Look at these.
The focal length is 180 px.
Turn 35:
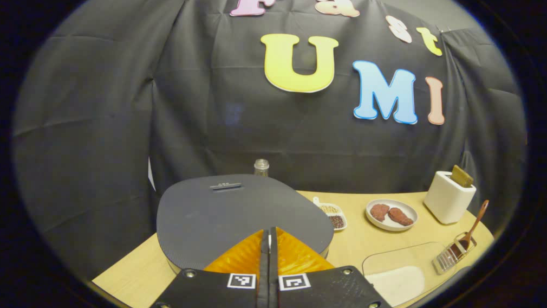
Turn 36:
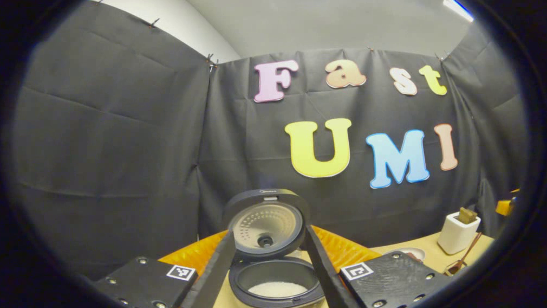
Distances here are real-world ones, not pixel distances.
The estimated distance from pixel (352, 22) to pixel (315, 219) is 262.0 centimeters.
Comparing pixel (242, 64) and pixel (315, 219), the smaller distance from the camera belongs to pixel (315, 219).
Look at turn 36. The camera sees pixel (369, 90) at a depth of 83.6 centimeters.
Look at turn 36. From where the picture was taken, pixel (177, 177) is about 81.3 centimeters away.
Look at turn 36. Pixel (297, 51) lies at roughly 102.7 centimeters from the camera.
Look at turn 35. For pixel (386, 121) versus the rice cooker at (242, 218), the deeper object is pixel (386, 121).
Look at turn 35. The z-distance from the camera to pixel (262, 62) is 63.4 centimeters.
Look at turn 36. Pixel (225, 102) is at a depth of 103.1 centimeters.
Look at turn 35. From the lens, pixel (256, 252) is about 10.6 centimeters away.
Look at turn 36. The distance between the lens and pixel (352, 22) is 149.6 centimeters.
